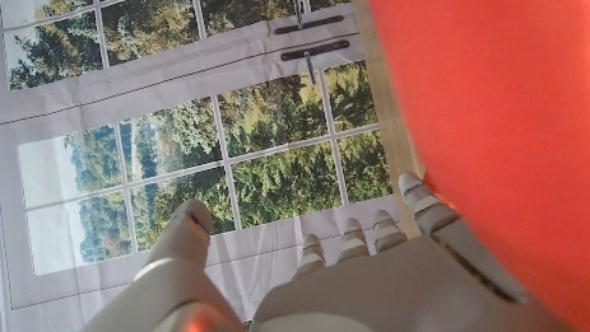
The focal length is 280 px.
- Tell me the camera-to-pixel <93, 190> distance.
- 54.9cm
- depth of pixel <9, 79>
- 58.9cm
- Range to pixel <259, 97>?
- 52.8cm
